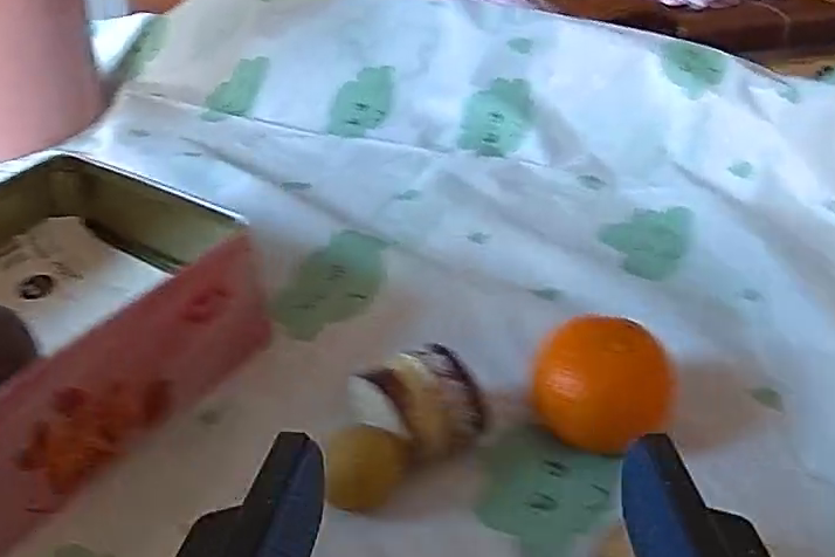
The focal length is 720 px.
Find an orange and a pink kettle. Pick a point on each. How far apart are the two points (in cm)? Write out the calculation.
Orange: at (599, 375), depth ≈ 21.4 cm
Pink kettle: at (1, 15), depth ≈ 38.3 cm
Difference across the image ≈ 40.2 cm
Depth difference = 38.3 − 21.4 = 16.9 cm
Total distance = √(difference across the image² + depth difference²) = √(40.2² + 16.9²) = 43.6 cm
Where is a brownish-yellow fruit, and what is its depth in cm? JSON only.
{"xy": [365, 463], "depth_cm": 19.5}
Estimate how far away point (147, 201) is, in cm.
28.8
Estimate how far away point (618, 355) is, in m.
0.216
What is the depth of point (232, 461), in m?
0.217
